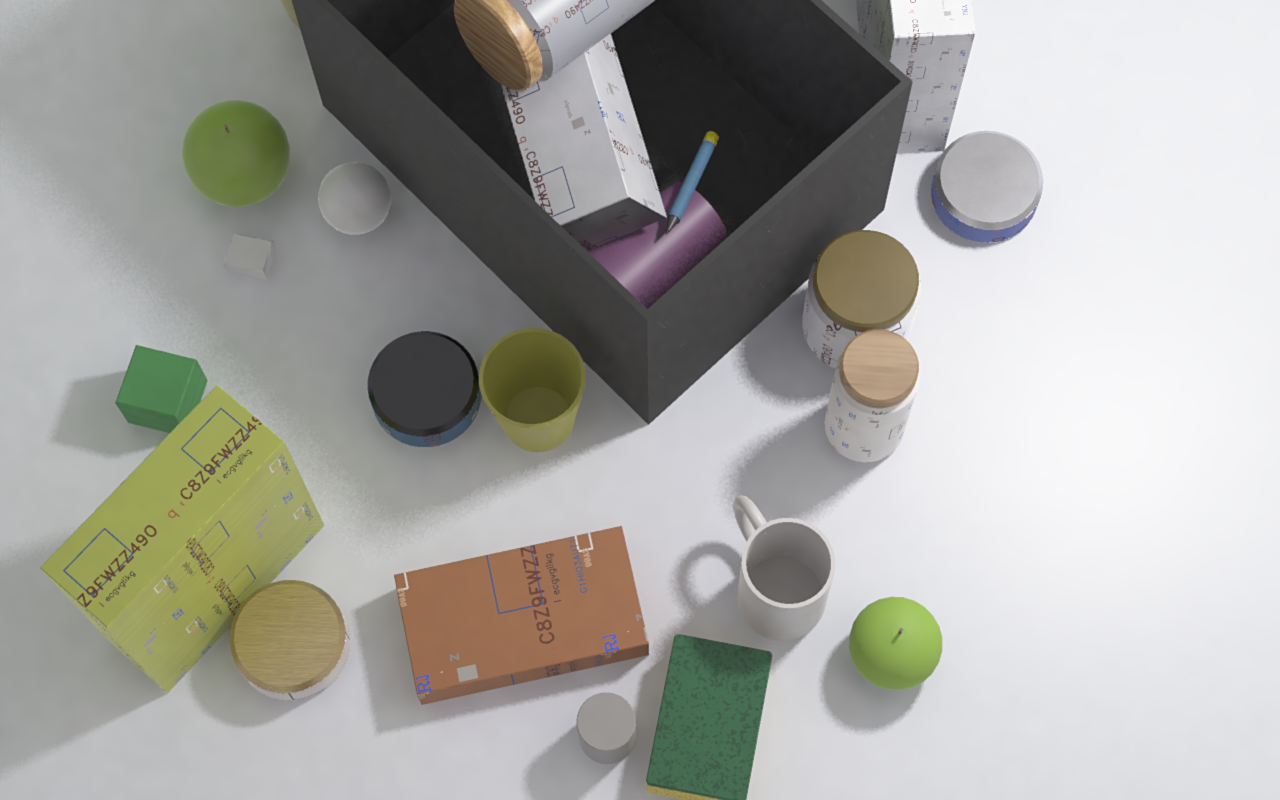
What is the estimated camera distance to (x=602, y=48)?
1737mm

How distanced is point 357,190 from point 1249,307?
2.298ft

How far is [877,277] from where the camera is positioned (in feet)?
5.65

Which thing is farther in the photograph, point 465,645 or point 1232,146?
point 1232,146

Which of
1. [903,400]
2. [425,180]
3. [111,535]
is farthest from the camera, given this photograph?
[425,180]

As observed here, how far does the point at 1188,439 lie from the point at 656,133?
1.583ft

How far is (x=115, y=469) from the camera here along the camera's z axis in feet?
5.84

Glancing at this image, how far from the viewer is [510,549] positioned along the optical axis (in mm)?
1757

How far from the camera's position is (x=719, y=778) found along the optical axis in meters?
1.66

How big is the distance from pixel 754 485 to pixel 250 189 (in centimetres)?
45.2

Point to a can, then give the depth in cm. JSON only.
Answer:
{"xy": [986, 186], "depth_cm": 181.6}

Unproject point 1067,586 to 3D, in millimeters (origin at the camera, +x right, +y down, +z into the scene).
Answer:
(320, 140, 1744)

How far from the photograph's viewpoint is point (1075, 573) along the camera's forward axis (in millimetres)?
1747

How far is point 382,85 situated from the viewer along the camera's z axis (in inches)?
66.52

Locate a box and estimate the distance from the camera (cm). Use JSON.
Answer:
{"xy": [188, 538], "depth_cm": 155.1}

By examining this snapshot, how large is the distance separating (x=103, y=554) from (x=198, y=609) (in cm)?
12.4

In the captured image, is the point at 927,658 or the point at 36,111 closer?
the point at 927,658

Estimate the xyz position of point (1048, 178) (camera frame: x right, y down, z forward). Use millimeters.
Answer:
(326, -177, 1856)

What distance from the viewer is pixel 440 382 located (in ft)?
5.79
